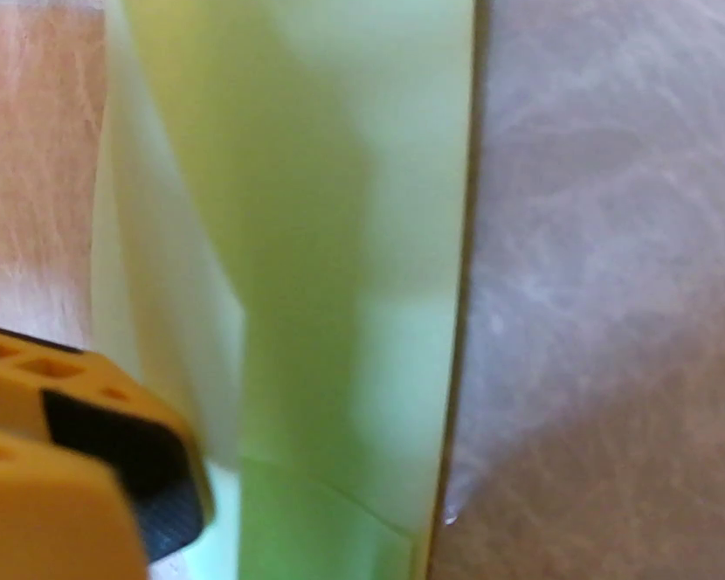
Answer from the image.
**Question:** Compute the depth of the surface at (314, 465) in camera coordinates.
**Answer:** Approx. 9.1 centimeters

**Question:** Measure how far the surface at (45, 52) and the surface at (476, 131) are from each other.
**Answer:** Approx. 15.7 centimeters

**Question:** How far is the surface at (636, 311) located from the surface at (314, 465)?
**Answer:** Approx. 5.6 centimeters

**Question:** Tell me the distance between the camera and the surface at (636, 311).
**Answer:** Approx. 5.9 centimeters

**Question:** What is the distance between the camera and the surface at (468, 105)?
**Answer:** Approx. 6.9 centimeters

**Question:** How far is the surface at (274, 58) from me, looking through this camera?
**Answer:** Approx. 8.7 centimeters

**Question:** Which has the lower depth value, the surface at (158, 514) or the surface at (45, 52)?
**Answer:** The surface at (158, 514)

